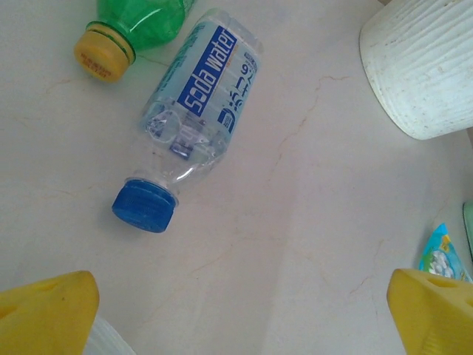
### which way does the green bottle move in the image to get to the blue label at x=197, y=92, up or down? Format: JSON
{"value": "down"}

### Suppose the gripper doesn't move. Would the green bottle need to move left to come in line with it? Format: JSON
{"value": false}

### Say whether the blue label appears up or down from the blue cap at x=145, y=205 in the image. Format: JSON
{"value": "up"}

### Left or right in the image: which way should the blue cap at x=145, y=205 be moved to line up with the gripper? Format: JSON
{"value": "right"}

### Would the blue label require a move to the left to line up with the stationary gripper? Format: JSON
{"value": false}

